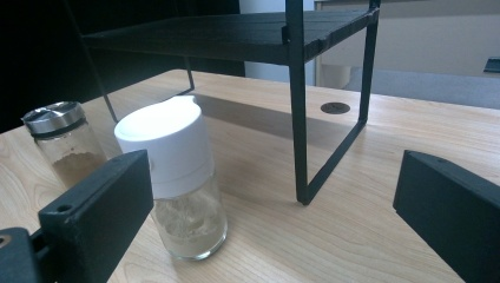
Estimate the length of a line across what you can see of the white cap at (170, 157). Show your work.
Real span ≈ 7.6 cm
Opposite edges: (151, 106), (184, 193)
Apparent span = √((184 − 151)² + (193 − 106)²) = 93 px
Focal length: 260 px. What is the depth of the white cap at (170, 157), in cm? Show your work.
Distance from the camera = focal length × real span / apparent span = 260 × 7.6 / 93 = 21.2 cm
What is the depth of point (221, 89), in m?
0.686
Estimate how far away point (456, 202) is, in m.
0.068
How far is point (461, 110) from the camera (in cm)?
44.5
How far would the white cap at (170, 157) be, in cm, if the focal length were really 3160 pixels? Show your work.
Distance from the camera = focal length × real span / apparent span = 3160 × 7.6 / 93 = 258.2 cm
